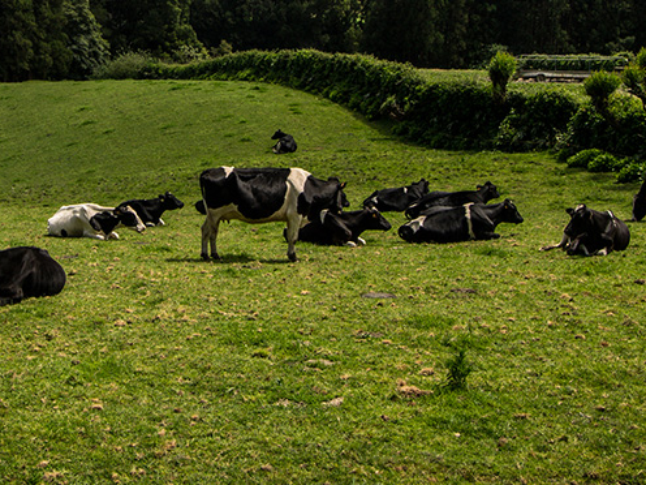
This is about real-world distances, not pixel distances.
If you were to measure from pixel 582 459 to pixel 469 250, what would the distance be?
31.3ft

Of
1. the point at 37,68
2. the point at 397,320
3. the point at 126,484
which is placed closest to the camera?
the point at 126,484

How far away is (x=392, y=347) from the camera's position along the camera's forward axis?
9.95m

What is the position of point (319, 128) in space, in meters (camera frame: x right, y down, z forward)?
(-0.19, -5.25, 39.36)

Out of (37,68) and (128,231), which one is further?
(37,68)

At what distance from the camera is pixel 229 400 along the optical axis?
819 centimetres

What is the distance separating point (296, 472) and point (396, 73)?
36.7 metres

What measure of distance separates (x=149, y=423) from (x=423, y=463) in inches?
96.6

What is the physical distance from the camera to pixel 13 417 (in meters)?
7.63

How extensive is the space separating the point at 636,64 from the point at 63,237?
67.9 ft

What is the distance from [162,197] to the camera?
2163cm

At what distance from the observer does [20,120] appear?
4493 centimetres

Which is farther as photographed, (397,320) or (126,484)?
(397,320)

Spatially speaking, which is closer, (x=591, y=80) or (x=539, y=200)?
(x=539, y=200)

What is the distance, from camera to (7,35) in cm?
7042

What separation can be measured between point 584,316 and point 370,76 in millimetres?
34193

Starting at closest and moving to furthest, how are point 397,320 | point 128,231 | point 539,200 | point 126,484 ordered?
point 126,484, point 397,320, point 128,231, point 539,200

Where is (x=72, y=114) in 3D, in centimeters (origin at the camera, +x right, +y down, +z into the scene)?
(-1373, -708, 4509)

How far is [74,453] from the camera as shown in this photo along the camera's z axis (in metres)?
6.96

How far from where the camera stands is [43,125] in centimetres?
4290

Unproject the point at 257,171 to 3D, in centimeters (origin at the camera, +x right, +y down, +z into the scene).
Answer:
(-121, -130, 1551)

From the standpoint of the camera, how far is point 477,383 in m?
8.79

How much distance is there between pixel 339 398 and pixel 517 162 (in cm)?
2292
